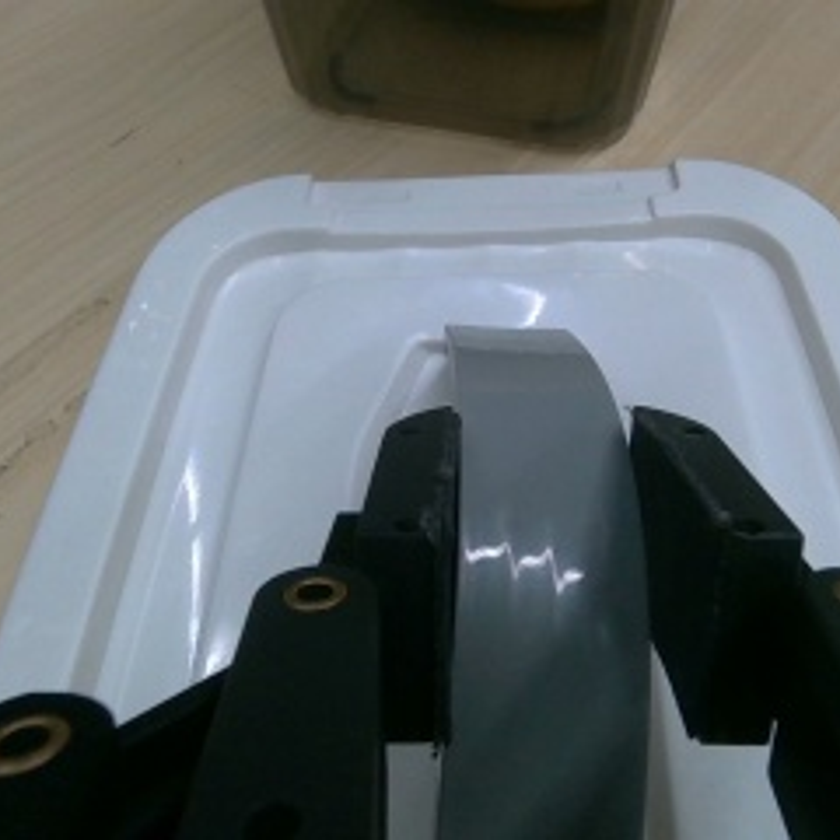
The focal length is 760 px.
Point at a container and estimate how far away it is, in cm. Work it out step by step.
Location: (523, 71)
Edge pixels: (288, 73), (649, 73)
Size in the image = 649 - 288 = 361 px
Physical size ≈ 11.9 cm
Distance from the camera = focal length · physical size / size in the image = 760 · 11.9 / 361 = 25.1 cm
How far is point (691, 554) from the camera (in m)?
0.077
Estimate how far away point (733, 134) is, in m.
0.264
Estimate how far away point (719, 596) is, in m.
0.071
